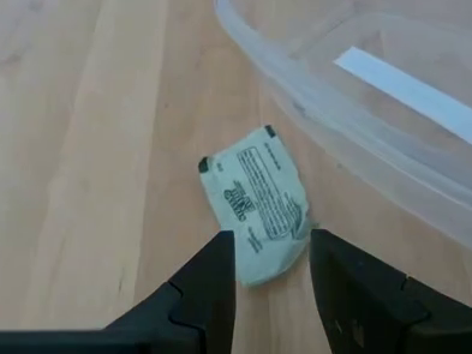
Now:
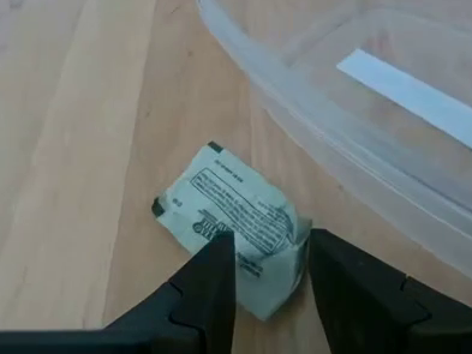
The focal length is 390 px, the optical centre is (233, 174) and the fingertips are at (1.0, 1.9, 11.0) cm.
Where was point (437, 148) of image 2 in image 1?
[421, 130]
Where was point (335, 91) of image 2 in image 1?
[335, 83]
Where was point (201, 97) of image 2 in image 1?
[215, 90]
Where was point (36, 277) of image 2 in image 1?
[73, 256]
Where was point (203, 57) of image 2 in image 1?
[215, 54]
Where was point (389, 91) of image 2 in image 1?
[380, 83]
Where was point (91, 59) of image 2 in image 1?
[112, 56]
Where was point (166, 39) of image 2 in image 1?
[180, 37]
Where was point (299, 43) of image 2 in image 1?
[302, 42]
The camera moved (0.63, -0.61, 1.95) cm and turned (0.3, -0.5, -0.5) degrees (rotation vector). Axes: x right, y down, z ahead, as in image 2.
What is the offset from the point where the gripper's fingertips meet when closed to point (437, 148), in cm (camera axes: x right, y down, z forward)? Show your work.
Same point in image 1: (421, 130)
Lens distortion: small, but the shift is too small to rely on once the turn is undone
Estimated depth ≈ 11.4 cm
Right of the camera = (x - centre x) · depth / focal length = (437 - 233) · 11.4 / 390 = 6.0 cm
Down from the camera = (y - centre y) · depth / focal length = (148 - 174) · 11.4 / 390 = -0.8 cm
Offset = (right, down, depth) - fingertips = (6.0, -0.8, 11.4) - (1.0, 1.9, 11.0) = (5.0, -2.7, 0.4) cm
Would closing now pinch that exact spot? no
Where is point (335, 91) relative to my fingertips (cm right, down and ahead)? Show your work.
Same point in image 1: (335, 83)
Lens distortion: small
With the camera's turn undone = (335, 83) rotated by (-0.3, 0.5, 0.5) degrees = (339, 86)
Parallax in y = 86 - 91 = -5 px, too small to triangulate
Estimated depth ≈ 13.6 cm
Right of the camera = (x - centre x) · depth / focal length = (335 - 233) · 13.6 / 390 = 3.6 cm
Down from the camera = (y - centre y) · depth / focal length = (91 - 174) · 13.6 / 390 = -2.9 cm
Offset = (right, down, depth) - fingertips = (3.6, -2.9, 13.6) - (1.0, 1.9, 11.0) = (2.6, -4.8, 2.6) cm
Would closing now pinch that exact spot? no
